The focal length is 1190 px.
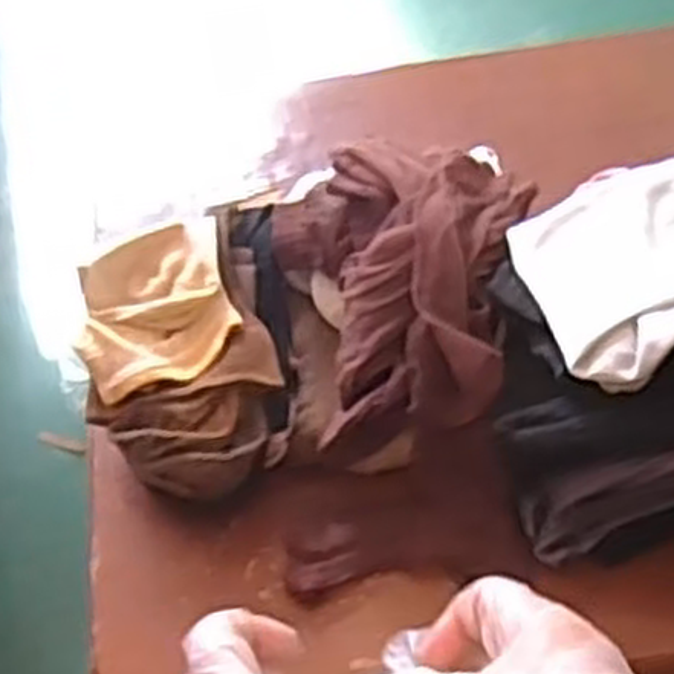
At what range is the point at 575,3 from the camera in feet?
4.860

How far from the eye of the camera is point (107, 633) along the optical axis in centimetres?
59.7

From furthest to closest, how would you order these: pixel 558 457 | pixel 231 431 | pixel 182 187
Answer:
pixel 182 187 → pixel 231 431 → pixel 558 457

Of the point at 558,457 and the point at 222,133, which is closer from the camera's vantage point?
the point at 558,457

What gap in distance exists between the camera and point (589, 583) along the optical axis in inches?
23.67

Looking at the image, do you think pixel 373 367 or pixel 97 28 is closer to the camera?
pixel 373 367

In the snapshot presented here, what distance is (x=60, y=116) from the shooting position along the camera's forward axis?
143.4 centimetres

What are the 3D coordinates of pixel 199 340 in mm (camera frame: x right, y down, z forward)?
(-72, 2, 626)

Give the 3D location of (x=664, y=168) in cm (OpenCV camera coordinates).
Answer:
(17.2, -8.8, 61.7)

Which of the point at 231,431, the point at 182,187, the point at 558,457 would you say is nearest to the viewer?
the point at 558,457

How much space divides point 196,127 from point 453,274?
91.9 cm

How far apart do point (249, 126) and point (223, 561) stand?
915mm

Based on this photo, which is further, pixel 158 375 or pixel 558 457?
pixel 158 375

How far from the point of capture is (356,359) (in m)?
0.603

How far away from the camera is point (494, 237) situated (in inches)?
24.13

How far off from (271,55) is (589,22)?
40.5 cm

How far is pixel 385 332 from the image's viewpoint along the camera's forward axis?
59.3 cm

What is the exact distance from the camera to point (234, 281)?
65.1 centimetres

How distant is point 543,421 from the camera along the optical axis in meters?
0.559

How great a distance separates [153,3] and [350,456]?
108.7 cm

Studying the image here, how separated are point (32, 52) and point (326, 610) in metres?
1.081

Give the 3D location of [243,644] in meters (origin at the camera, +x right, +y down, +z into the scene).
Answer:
(-0.037, 0.122, 0.476)

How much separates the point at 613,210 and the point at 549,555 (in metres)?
0.178
